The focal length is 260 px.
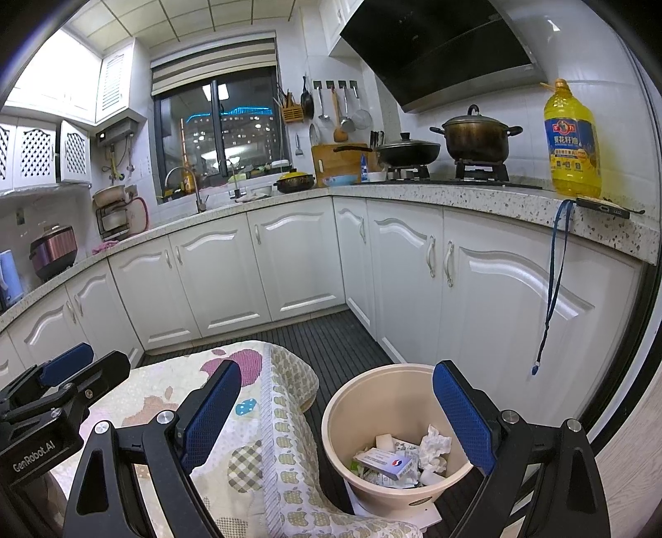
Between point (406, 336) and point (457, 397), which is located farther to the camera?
point (406, 336)

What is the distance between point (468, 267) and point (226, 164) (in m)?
1.894

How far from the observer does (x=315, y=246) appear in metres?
1.420

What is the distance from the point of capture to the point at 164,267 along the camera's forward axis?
3.962 feet

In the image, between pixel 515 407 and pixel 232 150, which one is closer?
pixel 515 407

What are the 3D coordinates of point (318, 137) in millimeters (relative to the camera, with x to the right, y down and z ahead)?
(-92, -1021, 1440)

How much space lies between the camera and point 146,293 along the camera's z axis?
4.009 ft

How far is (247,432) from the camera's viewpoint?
0.293 meters

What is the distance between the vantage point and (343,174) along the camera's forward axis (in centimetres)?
149.4

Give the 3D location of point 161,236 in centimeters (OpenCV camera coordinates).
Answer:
(-93.5, -31.1, 114.4)

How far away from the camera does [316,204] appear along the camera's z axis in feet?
4.366

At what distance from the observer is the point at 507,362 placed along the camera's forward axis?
41.3 centimetres

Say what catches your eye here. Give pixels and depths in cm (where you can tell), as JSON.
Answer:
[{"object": "yellow oil bottle", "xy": [573, 144]}, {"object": "tabletop", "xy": [455, 196], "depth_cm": 43.4}]

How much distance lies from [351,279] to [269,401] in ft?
3.500

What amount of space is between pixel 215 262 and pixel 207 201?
0.577 metres

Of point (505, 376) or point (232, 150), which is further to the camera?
point (232, 150)

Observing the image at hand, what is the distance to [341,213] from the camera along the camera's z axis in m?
1.249

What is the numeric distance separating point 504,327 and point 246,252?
1245 mm
